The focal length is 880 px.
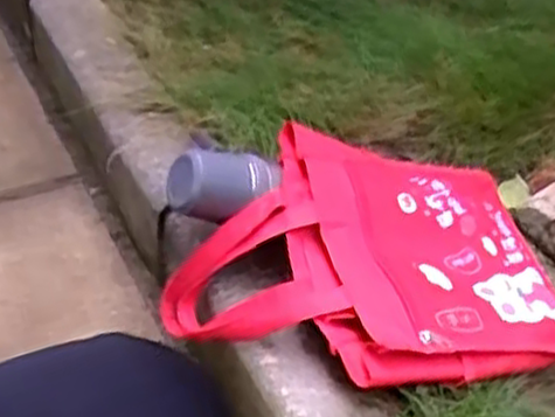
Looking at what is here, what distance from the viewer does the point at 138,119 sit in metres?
1.035

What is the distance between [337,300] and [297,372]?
0.243ft

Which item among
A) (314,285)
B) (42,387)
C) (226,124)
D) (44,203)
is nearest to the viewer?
(42,387)

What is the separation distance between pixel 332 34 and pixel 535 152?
12.79 inches

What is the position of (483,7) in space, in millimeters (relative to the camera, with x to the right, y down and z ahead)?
(310, -303, 1332)

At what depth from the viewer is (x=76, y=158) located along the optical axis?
1208 millimetres

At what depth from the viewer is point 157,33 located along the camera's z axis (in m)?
1.187

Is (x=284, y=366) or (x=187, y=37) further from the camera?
(x=187, y=37)

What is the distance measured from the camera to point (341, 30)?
1.234 metres

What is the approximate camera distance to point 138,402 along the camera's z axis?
411 mm

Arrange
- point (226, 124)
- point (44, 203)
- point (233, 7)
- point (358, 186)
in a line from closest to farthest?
1. point (358, 186)
2. point (226, 124)
3. point (44, 203)
4. point (233, 7)

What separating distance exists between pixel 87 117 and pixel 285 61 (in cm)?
28.4

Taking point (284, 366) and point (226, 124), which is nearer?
point (284, 366)

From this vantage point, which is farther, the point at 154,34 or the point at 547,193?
the point at 154,34

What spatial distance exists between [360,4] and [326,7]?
5.0 cm

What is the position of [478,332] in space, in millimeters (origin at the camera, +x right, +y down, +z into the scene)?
(184, 113, 806)

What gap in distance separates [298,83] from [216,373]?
441mm

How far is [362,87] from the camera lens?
3.703ft

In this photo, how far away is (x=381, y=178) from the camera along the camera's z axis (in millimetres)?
907

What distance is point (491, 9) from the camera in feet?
4.384

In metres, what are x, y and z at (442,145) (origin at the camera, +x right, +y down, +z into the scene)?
(0.207, -0.079, 1.110)

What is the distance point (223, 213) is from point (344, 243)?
0.398 feet

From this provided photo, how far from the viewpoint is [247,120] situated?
1025mm
